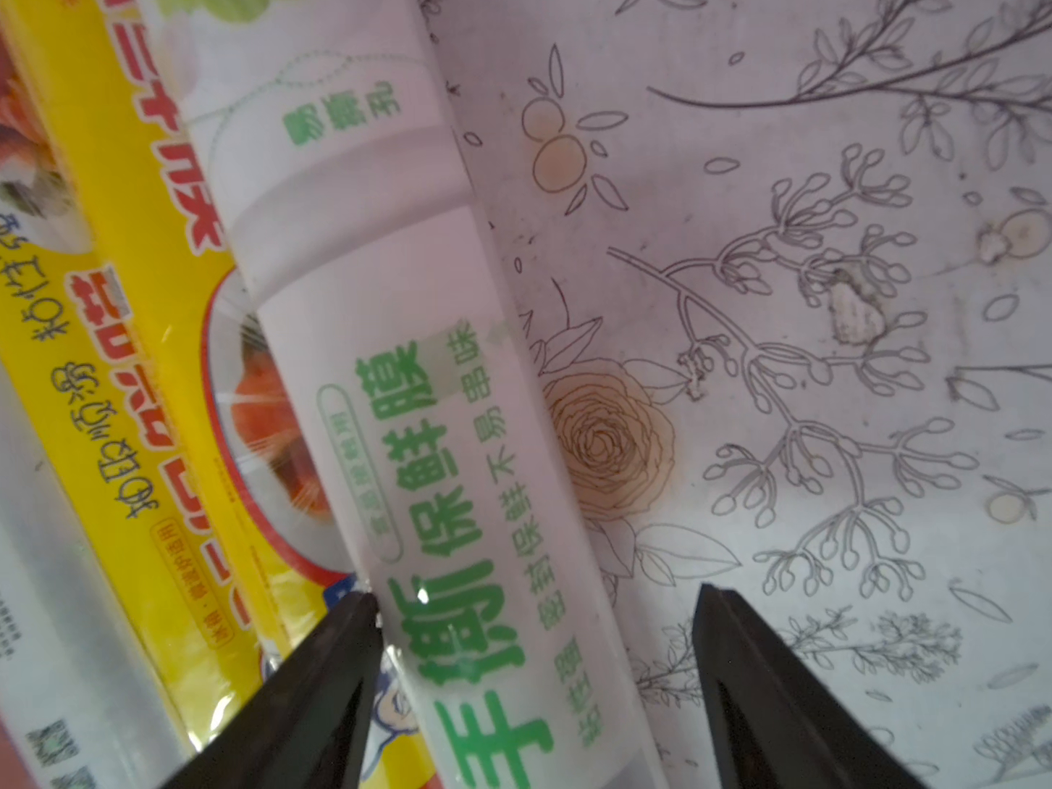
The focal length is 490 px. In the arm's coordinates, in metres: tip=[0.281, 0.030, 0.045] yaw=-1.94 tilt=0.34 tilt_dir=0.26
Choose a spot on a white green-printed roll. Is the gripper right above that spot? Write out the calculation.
White green-printed roll: pixel (419, 445)
Spot straight below the gripper: (536, 625)
Gap right in the image: about -0.017 m
Gap up in the image: about 0.038 m
Image right, in the arm's axes = (cos(yaw), sin(yaw)) = (cos(-1.94), sin(-1.94)) = (-0.361, -0.933)
Image up, in the arm's axes = (-sin(yaw), cos(yaw)) = (0.933, -0.361)
Move = gap right * image right + gap up * image up = -0.017 * (-0.361, -0.933) + 0.038 * (0.933, -0.361) = (0.042, 0.002) m
New position = tip + move = (0.281, 0.030) + (0.042, 0.002) = (0.323, 0.032) m
Length of the move = sqrt(0.042^2 + 0.002^2) = 0.042 m
Lined up (within 0.02 m)? 0.042 >= 0.02, so no
